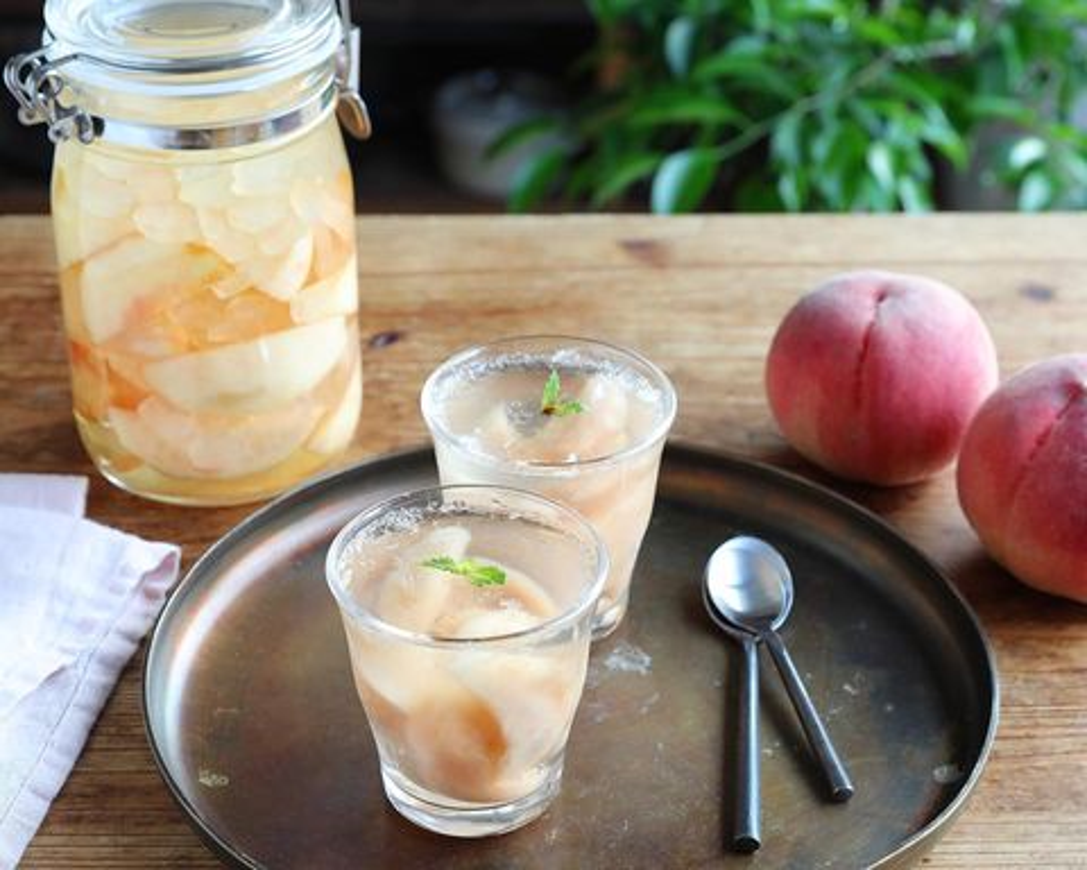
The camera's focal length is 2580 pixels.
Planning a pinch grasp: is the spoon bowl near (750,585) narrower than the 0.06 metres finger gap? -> Yes.
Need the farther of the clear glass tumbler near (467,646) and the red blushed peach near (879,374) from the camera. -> The red blushed peach.
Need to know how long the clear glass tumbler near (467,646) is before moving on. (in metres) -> 0.096 metres.
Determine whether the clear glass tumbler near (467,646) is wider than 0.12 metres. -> No.
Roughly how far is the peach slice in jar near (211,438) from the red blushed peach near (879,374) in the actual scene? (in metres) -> 0.225 metres.
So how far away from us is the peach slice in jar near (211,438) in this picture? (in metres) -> 0.857 metres.
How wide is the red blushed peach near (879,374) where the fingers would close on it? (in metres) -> 0.078 metres.
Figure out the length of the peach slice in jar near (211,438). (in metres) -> 0.063 metres.
